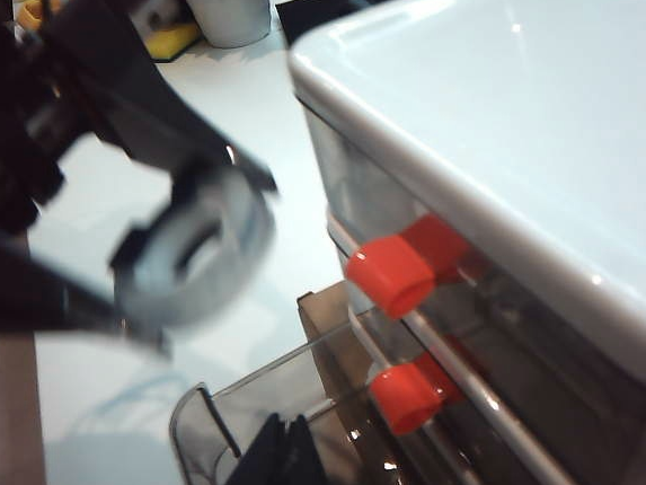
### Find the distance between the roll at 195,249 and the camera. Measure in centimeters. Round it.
Approximately 14 cm.

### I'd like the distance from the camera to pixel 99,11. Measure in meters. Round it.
Estimated at 0.16 m.

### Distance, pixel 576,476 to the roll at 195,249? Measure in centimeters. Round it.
10 cm or so.

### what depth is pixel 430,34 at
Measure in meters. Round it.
0.13 m or so.

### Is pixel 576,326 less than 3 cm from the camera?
No.

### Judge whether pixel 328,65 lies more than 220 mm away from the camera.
No.

